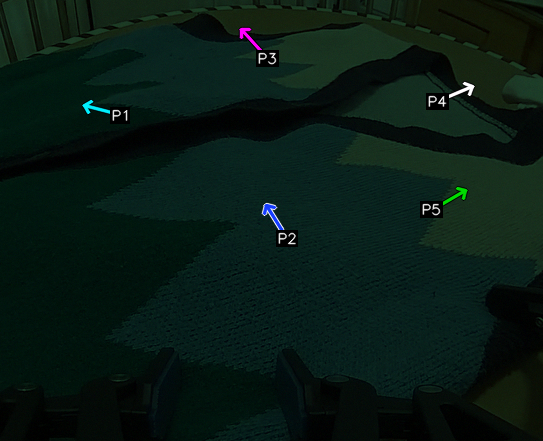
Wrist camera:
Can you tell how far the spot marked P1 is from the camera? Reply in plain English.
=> The spot marked P1 has a depth from the camera of 0.317 metres.
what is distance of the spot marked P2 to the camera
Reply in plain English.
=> The spot marked P2 appears at a camera distance of 0.231 metres.
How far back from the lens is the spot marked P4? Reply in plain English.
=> Judging by eye, the spot marked P4 is 0.484 metres from the camera.
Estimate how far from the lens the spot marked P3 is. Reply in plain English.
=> The camera depth at the spot marked P3 is 0.553 metres.
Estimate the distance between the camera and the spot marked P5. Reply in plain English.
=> The z-distance from the camera to the spot marked P5 is 0.268 metres.
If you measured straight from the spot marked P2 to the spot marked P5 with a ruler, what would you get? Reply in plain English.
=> From the spot marked P2 to the spot marked P5 it is 0.139 metres.
